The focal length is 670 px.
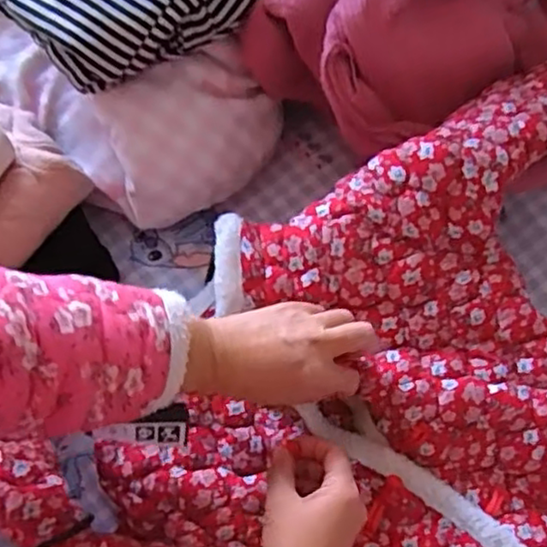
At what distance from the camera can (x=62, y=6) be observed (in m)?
0.632

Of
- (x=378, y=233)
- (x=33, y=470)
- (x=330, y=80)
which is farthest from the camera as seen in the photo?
(x=330, y=80)

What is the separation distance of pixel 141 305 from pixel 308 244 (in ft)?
0.579

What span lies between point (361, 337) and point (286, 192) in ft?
0.881

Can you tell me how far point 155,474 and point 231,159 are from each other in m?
0.309

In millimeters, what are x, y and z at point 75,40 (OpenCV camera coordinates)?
(-162, -189, 625)

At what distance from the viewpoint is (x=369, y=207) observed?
552 millimetres

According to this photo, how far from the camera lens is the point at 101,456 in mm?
550

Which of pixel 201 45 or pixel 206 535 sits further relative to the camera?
pixel 201 45

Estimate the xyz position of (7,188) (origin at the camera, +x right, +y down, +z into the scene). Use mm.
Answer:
(-222, -67, 619)

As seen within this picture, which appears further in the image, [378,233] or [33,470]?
[378,233]

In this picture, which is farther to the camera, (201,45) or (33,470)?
(201,45)

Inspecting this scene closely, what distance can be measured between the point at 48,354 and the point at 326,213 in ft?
0.854

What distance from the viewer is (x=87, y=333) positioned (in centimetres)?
40.7

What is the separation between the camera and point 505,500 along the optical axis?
0.519 metres

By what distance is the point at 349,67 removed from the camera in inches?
24.11

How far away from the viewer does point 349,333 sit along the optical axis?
49.4 centimetres

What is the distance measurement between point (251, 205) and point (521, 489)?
394mm

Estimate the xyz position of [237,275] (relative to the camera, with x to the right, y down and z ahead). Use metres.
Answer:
(-0.029, 0.005, 0.587)

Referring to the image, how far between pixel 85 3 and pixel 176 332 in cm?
32.9

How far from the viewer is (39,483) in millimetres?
483

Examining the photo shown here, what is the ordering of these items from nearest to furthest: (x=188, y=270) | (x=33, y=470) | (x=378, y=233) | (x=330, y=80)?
(x=33, y=470) → (x=378, y=233) → (x=330, y=80) → (x=188, y=270)

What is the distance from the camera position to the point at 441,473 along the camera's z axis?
53.5 centimetres
